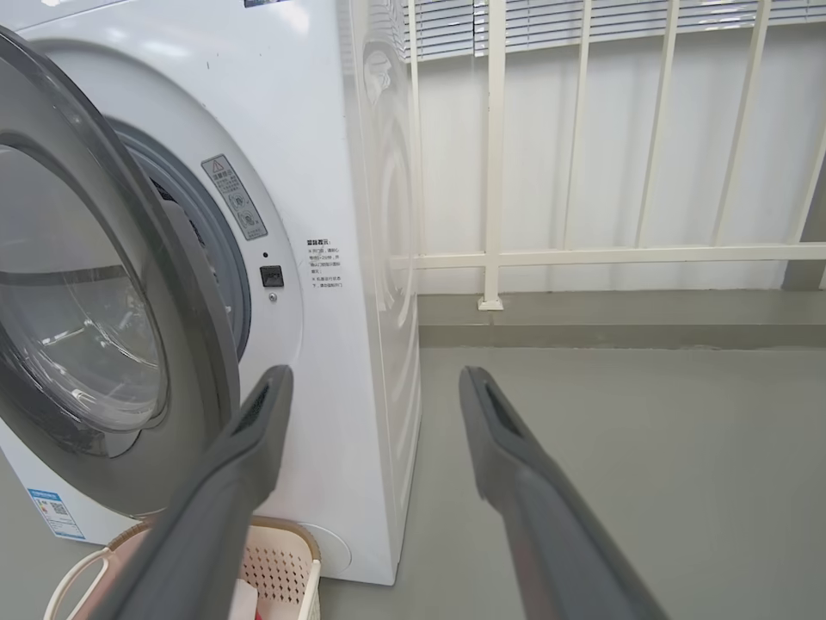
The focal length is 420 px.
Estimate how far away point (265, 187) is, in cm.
37.5
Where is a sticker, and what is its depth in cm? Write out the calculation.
Position in the image: (219, 170)
Endpoints: (211, 158), (259, 236)
Apparent size = √((259 − 211)² + (236 − 158)²) = 92 px
Real size ≈ 8.3 cm
Depth = focal length × real size ÷ apparent size = 420 × 8.3 ÷ 92 = 37.9 cm
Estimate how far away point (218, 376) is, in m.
0.312
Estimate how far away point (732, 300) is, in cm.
115.5
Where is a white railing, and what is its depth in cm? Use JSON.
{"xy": [793, 251], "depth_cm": 107.1}
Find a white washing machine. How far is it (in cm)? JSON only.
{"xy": [204, 119], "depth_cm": 37.4}
